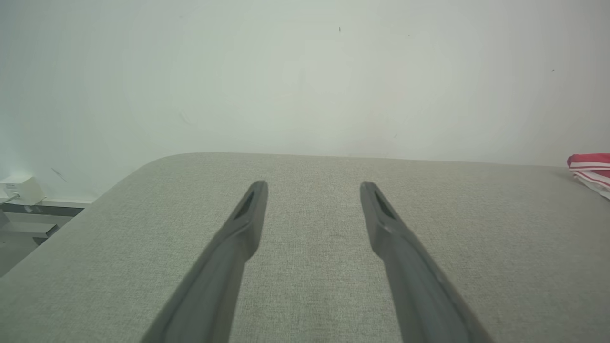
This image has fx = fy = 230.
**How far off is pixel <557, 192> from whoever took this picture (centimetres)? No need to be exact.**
Pixel <557, 192> sits about 38cm away.

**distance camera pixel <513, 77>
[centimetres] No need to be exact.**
I'd estimate 58cm.

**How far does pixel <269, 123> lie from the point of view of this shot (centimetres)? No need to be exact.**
Somewhere near 63cm.

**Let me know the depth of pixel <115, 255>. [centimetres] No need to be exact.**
Estimated at 25cm.

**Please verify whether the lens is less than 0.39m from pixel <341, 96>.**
No.

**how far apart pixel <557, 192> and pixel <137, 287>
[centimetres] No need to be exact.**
Estimated: 62cm.

